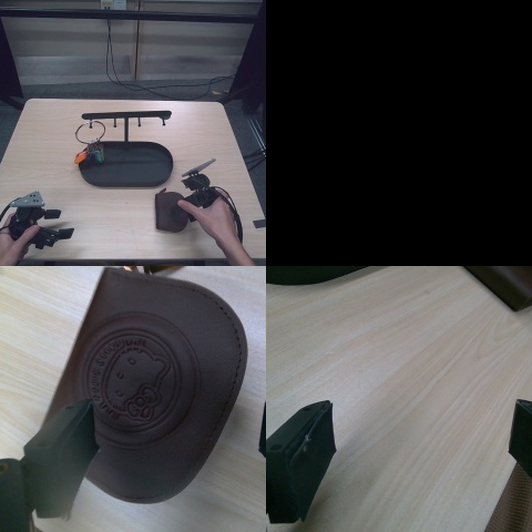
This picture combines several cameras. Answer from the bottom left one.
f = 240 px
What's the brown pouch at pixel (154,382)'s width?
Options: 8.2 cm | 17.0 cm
8.2 cm
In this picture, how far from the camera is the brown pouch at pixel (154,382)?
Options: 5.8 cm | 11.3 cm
11.3 cm
